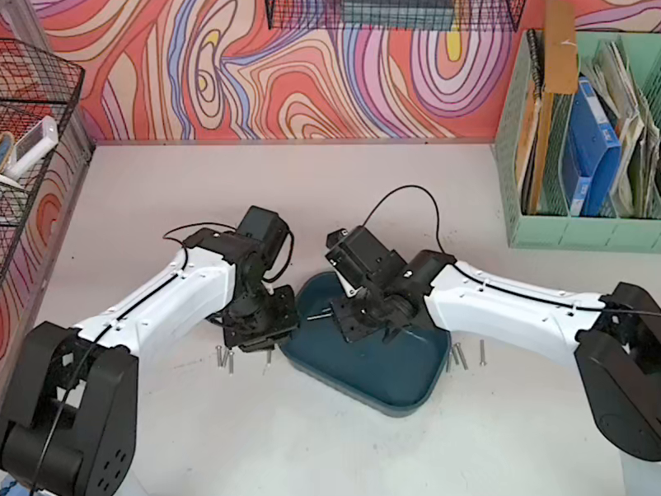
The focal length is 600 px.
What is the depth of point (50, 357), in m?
0.465
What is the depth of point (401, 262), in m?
0.729
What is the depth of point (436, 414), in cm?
88.2
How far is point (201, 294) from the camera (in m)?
0.586
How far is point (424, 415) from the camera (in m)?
0.881
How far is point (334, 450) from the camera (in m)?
0.848
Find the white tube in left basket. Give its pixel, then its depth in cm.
(32, 147), 75.6 cm
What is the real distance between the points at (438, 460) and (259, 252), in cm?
39.7
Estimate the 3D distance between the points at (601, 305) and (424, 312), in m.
0.186
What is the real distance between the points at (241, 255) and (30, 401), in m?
0.242
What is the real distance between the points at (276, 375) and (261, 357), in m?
0.037
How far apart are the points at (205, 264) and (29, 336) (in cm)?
18.1
